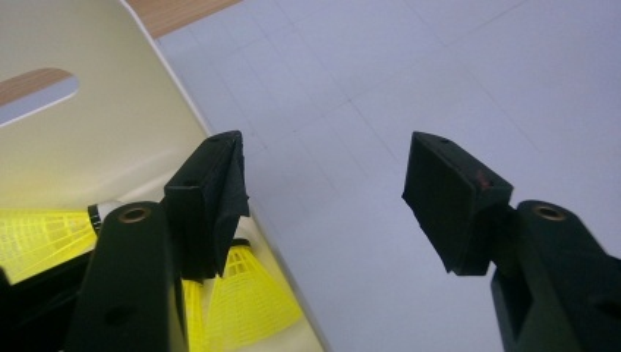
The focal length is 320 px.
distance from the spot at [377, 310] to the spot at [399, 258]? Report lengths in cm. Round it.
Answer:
I'd say 4 centimeters.
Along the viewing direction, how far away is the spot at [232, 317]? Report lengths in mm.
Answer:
210 millimeters from the camera.
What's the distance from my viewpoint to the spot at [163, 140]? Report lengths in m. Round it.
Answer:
Looks like 0.25 meters.
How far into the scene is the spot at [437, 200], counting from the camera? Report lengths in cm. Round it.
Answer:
It's 9 centimeters away.
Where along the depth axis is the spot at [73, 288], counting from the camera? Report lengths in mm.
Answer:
Roughly 67 millimeters from the viewpoint.
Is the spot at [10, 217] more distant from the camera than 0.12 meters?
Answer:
yes
